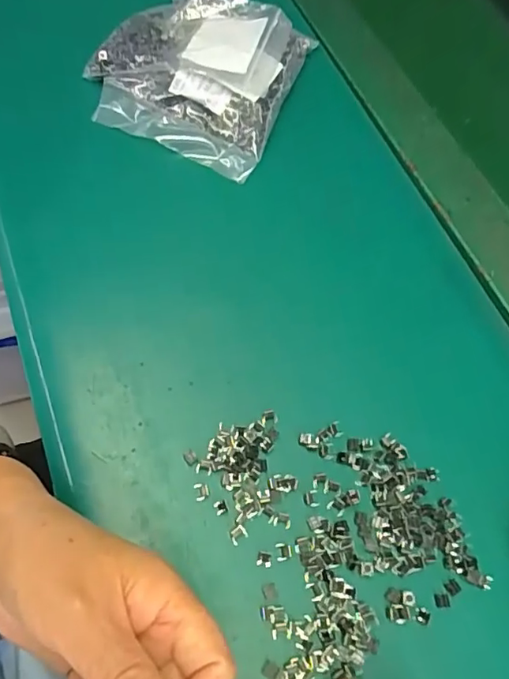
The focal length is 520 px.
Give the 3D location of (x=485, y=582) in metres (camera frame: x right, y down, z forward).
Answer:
(0.119, 0.127, 0.277)

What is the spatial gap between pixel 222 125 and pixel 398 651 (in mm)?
354

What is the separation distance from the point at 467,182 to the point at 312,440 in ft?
0.797

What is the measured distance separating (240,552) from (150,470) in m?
0.065

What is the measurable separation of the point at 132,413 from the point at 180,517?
0.213 ft

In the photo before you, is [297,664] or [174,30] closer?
[297,664]

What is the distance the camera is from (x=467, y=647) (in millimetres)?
263

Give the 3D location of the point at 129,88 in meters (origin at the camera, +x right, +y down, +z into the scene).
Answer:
(-0.096, -0.190, 0.387)

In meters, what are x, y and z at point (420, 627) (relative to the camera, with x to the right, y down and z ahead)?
(0.082, 0.145, 0.264)

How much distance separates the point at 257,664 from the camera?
0.825 feet

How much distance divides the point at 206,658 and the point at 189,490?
9.3 centimetres

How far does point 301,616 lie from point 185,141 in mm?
319

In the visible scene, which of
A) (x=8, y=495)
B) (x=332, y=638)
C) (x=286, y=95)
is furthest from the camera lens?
(x=286, y=95)

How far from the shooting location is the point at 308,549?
273 mm

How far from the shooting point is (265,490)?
282 millimetres

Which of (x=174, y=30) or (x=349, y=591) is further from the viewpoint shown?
(x=174, y=30)

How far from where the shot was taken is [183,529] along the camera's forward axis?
273mm

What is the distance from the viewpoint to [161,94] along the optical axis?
15.24 inches

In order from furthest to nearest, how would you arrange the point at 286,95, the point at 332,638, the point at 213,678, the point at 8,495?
the point at 286,95 → the point at 332,638 → the point at 8,495 → the point at 213,678

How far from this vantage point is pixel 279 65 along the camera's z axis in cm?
40.3

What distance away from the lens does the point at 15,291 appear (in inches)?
12.67

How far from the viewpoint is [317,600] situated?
0.262 meters

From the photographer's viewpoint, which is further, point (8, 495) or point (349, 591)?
point (349, 591)
